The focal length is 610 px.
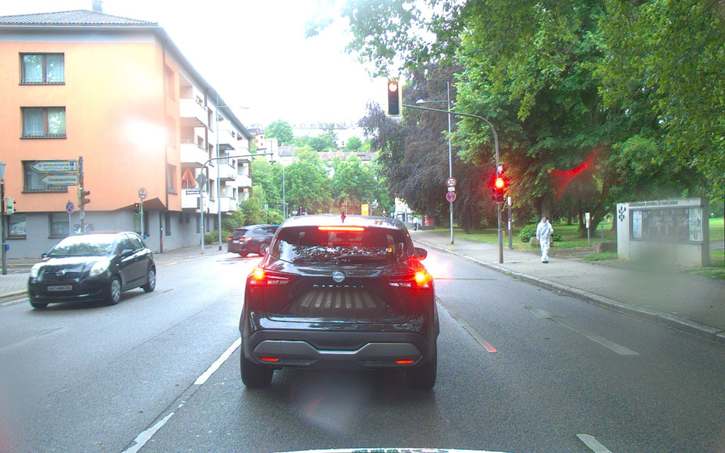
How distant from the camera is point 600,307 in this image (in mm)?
11732

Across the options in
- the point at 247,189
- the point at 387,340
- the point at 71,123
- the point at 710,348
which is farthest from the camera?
the point at 247,189

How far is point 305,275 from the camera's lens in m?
5.06

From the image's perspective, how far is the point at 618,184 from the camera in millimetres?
37843

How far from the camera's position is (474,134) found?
32013 millimetres

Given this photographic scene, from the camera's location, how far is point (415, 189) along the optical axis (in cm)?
5511

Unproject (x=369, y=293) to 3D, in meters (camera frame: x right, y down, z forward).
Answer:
(0.01, 0.57, 5.11)

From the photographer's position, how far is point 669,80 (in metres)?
14.3

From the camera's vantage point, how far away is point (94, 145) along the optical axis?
109 feet

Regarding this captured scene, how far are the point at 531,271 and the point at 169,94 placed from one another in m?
26.6

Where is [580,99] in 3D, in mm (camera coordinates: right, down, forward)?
(10823, -6002, 31123)

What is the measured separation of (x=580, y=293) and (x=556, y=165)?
20.7m

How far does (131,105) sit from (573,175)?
2427cm

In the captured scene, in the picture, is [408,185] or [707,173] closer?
[707,173]

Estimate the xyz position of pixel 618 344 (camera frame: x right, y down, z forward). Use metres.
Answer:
(3.33, 1.54, 8.13)

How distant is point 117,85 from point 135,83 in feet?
3.14

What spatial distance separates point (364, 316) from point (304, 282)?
56 centimetres

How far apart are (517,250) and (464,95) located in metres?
8.57

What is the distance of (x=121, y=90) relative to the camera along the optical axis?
33.2 metres

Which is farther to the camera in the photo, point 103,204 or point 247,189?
point 247,189

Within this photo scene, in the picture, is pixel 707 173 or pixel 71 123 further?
pixel 71 123

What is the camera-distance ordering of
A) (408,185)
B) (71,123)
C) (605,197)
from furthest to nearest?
(408,185) → (605,197) → (71,123)

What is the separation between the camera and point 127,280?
523 inches
